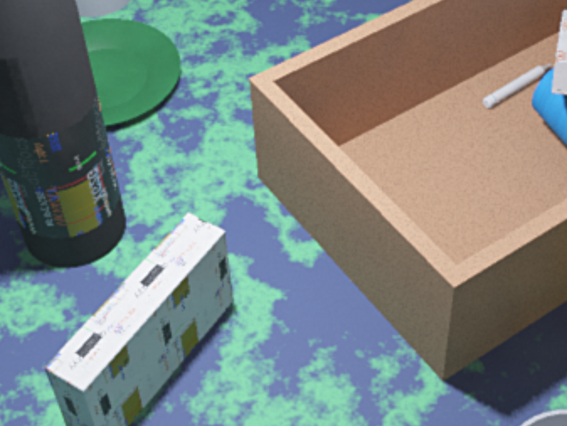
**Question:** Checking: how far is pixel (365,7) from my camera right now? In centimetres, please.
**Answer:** 112.5

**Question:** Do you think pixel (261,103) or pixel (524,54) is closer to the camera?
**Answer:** pixel (261,103)

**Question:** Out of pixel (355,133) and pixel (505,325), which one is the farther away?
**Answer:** pixel (355,133)

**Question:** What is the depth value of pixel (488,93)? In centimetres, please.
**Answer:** 102.9

